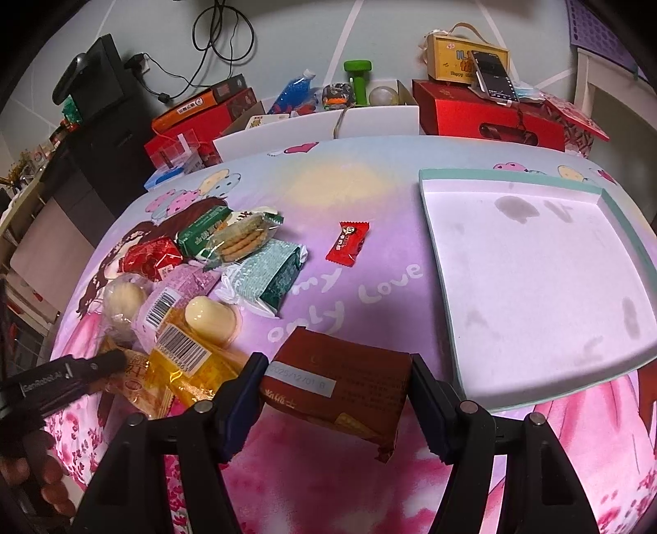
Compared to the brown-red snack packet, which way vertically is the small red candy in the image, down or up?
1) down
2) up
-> 2
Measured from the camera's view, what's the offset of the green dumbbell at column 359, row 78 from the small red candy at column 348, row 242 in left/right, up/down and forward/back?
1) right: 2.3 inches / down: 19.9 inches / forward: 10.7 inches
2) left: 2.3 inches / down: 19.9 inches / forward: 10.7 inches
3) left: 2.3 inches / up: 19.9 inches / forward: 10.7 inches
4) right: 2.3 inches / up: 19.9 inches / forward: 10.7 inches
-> 4
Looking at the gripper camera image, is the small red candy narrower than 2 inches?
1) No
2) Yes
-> 2
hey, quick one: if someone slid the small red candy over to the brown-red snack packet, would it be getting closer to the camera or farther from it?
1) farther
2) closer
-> 2
